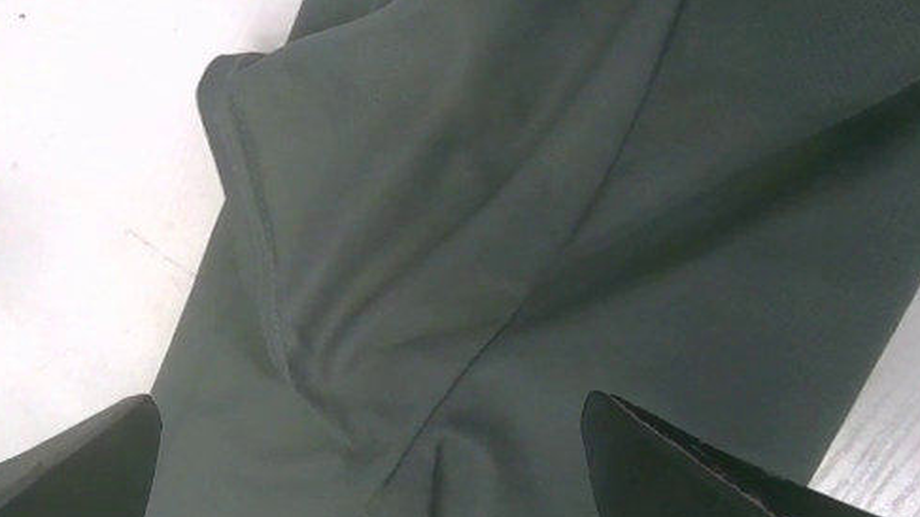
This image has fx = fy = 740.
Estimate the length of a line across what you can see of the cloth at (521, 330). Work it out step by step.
Physical size: about 21.3 cm
Opposite edges: (178, 330), (890, 330)
Size in pixels = 890 - 178 = 712 px
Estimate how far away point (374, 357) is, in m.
0.23
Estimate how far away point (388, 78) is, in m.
0.22
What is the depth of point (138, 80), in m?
0.27
